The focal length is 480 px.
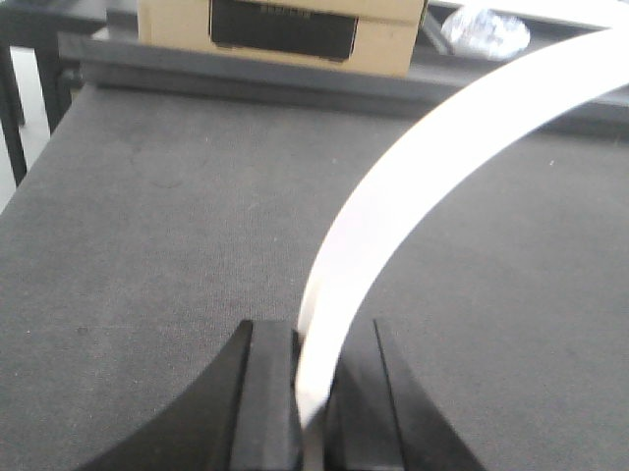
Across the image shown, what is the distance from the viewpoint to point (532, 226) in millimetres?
692

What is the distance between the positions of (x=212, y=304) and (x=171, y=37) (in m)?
0.497

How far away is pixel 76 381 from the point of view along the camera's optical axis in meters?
0.407

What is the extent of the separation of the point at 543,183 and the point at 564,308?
28.8cm

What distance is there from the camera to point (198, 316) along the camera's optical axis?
477mm

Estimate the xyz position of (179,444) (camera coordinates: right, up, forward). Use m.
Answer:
(-0.018, -0.033, 0.069)

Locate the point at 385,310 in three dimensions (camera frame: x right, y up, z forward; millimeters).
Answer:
(88, -103, 521)

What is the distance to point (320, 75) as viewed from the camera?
0.827 meters

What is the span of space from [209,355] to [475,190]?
1.598 feet

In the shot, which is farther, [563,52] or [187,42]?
[187,42]

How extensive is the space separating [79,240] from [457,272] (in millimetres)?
437

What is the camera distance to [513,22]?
158.3 centimetres

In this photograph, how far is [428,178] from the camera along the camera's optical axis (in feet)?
0.273

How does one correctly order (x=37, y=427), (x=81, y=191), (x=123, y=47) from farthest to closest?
1. (x=123, y=47)
2. (x=81, y=191)
3. (x=37, y=427)

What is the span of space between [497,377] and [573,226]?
13.30 inches

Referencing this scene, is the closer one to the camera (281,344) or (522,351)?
(281,344)

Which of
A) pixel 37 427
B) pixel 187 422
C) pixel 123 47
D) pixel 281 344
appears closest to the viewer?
pixel 187 422

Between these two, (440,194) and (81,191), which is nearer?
(440,194)

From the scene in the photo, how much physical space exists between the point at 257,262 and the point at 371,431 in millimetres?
477

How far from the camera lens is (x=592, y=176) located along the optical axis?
0.835 meters

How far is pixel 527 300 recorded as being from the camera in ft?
1.868

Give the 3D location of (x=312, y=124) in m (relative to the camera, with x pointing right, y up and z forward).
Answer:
(0.014, 0.154, 0.829)

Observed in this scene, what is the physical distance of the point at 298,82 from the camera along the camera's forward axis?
2.730 ft
